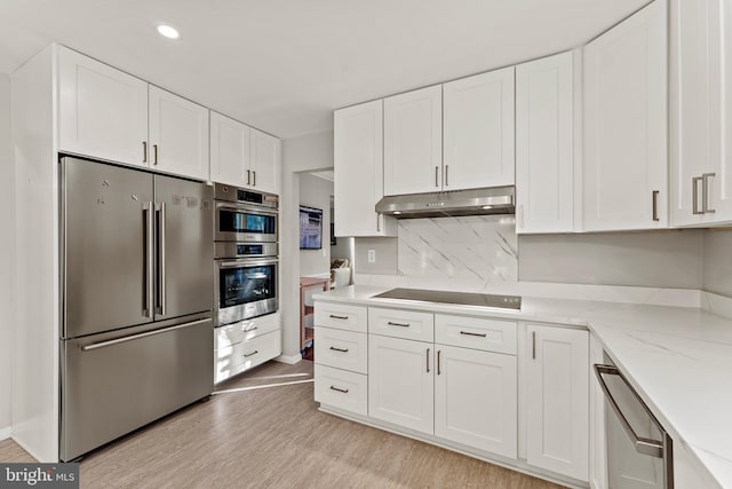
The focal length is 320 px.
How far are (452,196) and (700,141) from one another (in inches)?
47.1

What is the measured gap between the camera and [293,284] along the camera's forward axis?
3.57 metres

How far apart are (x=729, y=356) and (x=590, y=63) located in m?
1.64

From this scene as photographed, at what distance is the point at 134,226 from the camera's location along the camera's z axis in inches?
86.3

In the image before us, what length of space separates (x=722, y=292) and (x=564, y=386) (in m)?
0.96

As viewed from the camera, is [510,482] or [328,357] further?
[328,357]

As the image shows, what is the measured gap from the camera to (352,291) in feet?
8.84

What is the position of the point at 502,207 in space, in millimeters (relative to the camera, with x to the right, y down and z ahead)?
(931, -249, 2188)

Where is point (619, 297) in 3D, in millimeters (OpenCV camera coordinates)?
(1615, 335, 2047)

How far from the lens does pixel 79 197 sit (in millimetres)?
1920

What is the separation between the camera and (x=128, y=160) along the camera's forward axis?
2170mm

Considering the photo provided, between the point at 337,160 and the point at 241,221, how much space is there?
1101 millimetres

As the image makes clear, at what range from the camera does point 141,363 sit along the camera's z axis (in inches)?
87.7

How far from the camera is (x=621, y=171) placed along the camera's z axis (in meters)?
1.73

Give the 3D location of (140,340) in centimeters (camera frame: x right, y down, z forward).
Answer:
(-156, 66, 221)

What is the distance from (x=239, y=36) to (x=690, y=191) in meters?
2.34

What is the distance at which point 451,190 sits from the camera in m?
2.29

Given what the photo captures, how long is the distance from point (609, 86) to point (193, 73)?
259 centimetres

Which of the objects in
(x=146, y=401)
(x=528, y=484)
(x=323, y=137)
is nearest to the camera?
(x=528, y=484)

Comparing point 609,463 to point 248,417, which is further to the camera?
point 248,417

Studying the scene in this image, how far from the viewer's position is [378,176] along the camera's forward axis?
2592 millimetres

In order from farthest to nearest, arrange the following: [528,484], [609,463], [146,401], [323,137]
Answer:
[323,137] > [146,401] > [528,484] > [609,463]

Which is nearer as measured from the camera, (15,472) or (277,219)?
(15,472)
